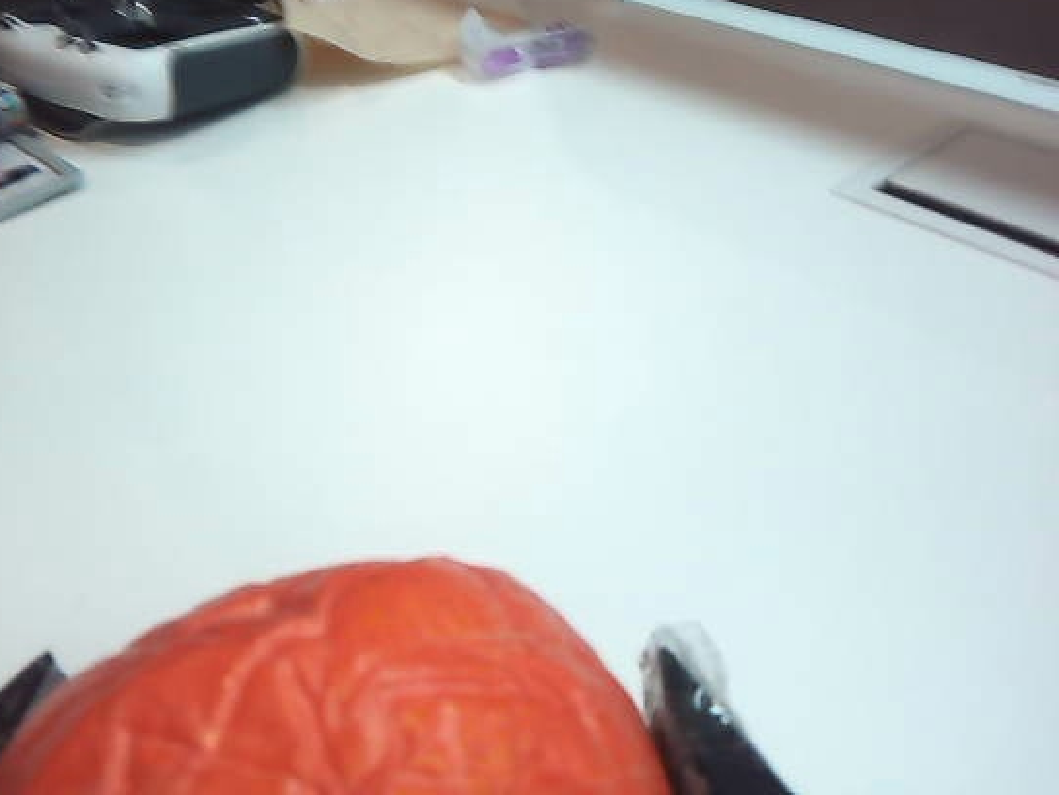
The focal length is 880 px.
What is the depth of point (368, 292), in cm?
39.2
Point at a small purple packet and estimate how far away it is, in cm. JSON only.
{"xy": [525, 47], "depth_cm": 59.4}
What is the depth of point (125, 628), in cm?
25.8
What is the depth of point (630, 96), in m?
0.546
